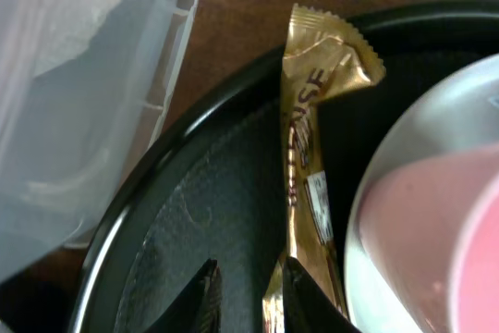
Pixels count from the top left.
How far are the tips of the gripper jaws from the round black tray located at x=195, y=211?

5.8 cm

